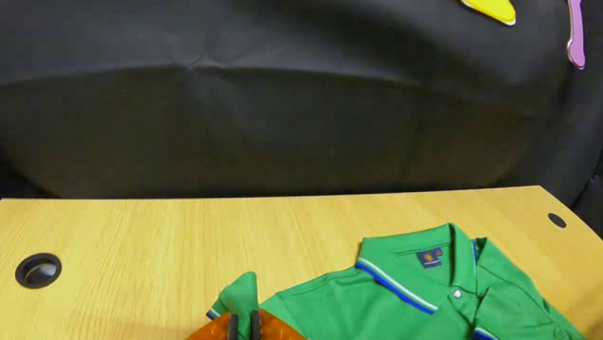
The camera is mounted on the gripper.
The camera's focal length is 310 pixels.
(1) Which of the wooden table at pixel [98, 300] and the point at [381, 292] is at the front, depth-wise? Use a full sentence.
Solution: Weighing the wooden table at pixel [98, 300] against the point at [381, 292] for camera distance, the nearer is the wooden table at pixel [98, 300].
(2) Which of the point at [208, 307] and the point at [219, 146] is at the front, depth-wise? Use a full sentence.
Solution: Weighing the point at [208, 307] against the point at [219, 146] for camera distance, the nearer is the point at [208, 307].
(3) Which of the point at [375, 307] and the point at [142, 68] is at the front, depth-wise? Use a full sentence.
Solution: Weighing the point at [375, 307] against the point at [142, 68] for camera distance, the nearer is the point at [375, 307].
